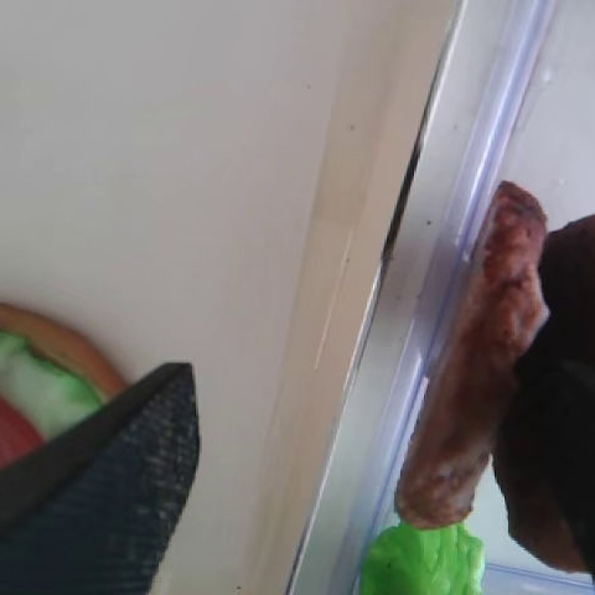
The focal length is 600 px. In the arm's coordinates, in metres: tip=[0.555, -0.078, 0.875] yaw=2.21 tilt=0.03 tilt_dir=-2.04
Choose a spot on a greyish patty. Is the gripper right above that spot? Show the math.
Greyish patty: at (477, 358)
Where the gripper would land: (375, 264)
Error right in the image: about 0.021 m
Error up in the image: about 0.010 m (measured parallel to the ground, though from here the point appears below the landing spot)
Image right, in the arm's axes = (cos(yaw), sin(yaw)) = (cos(2.21), sin(2.21)) = (-0.597, 0.803)
Image up, in the arm's axes = (-sin(yaw), cos(yaw)) = (-0.803, -0.597)
Move = error right * image right + error up * image up = 0.021 * (-0.597, 0.803) + 0.010 * (-0.803, -0.597) = (-0.021, 0.011) m
Goal = tip + move = (0.555, -0.078) + (-0.021, 0.011) = (0.534, -0.067) m
Distance to move = sqrt((-0.021)^2 + 0.011^2) = 0.024 m
Lined up (within 0.02 m)? 0.024 >= 0.02, so no
